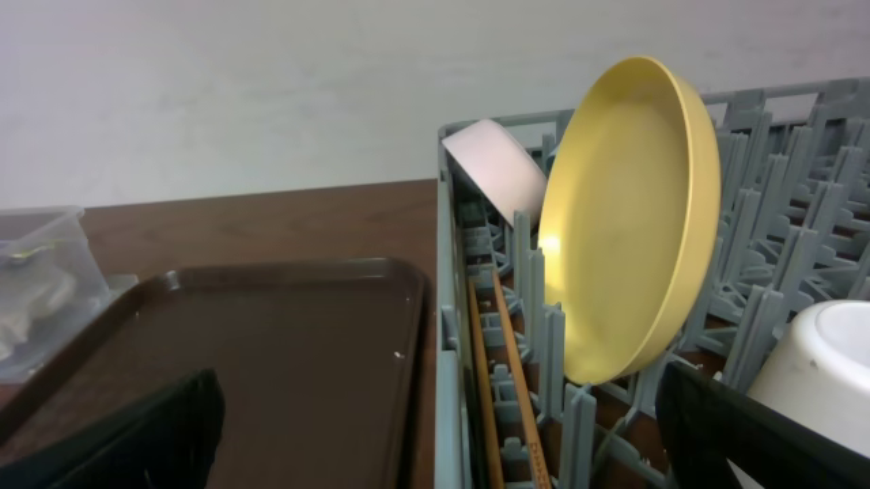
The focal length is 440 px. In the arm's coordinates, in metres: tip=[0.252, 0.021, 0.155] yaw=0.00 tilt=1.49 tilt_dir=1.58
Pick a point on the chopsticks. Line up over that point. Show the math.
Chopsticks: pixel (515, 363)
Going straight down, the gripper lands: below the image
Offset right in the image ≈ 0.035 m
Offset up in the image ≈ 0.146 m
Image right, in the arm's axes = (cos(yaw), sin(yaw)) = (cos(0.00), sin(0.00)) = (1.000, 0.000)
Image up, in the arm's axes = (-sin(yaw), cos(yaw)) = (0.000, 1.000)
Move = offset right × image right + offset up × image up = 0.035 × (1.000, 0.000) + 0.146 × (0.000, 1.000) = (0.035, 0.146) m
Target = tip + move = (0.252, 0.021) + (0.035, 0.146) = (0.287, 0.167) m
Distance to move = √(0.035² + 0.146²) = 0.150 m
Lined up before moving (within 0.02 m)? 0.150 ≥ 0.02, so no
